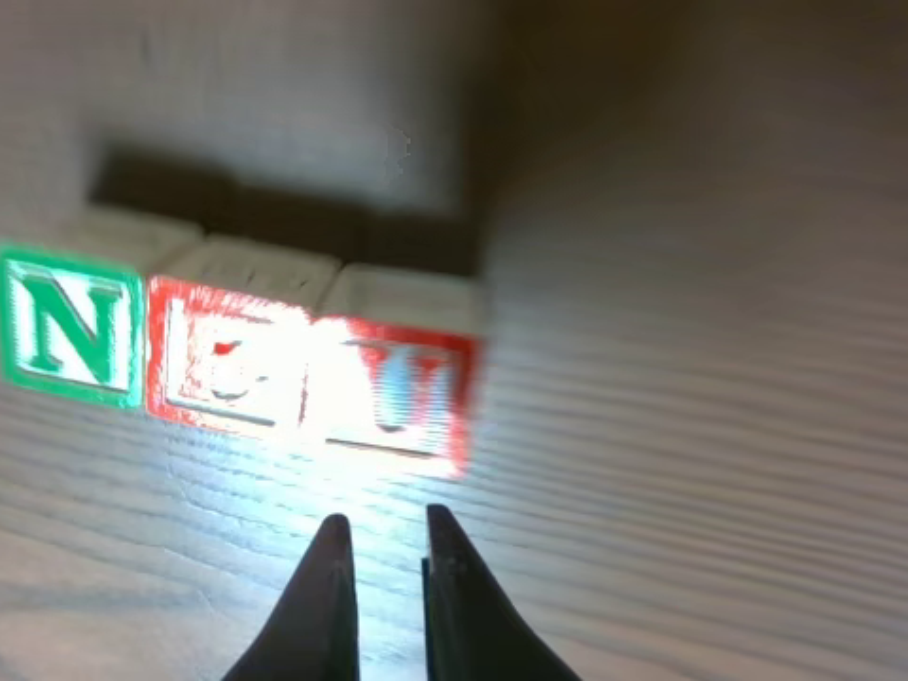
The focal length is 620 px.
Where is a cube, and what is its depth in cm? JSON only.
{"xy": [235, 296], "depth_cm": 10.9}
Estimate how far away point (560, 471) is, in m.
0.149
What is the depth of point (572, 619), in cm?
16.6
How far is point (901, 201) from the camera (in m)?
0.117
